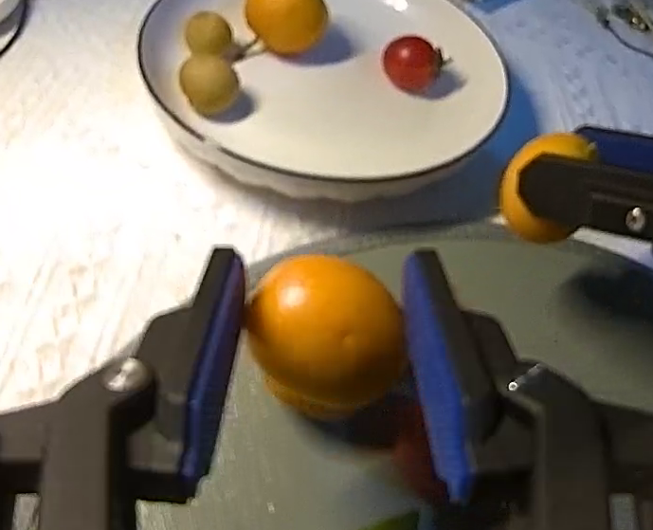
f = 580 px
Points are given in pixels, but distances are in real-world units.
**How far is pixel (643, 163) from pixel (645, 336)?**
86 mm.

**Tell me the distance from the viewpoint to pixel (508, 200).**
168 mm.

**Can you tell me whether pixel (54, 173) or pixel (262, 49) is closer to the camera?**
Pixel (54, 173).

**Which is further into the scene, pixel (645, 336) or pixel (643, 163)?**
Pixel (645, 336).

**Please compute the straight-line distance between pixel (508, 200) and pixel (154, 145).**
154 mm.

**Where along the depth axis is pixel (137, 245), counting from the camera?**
212 mm.

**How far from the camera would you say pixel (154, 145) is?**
243 mm.

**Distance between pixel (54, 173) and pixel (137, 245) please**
53 mm.

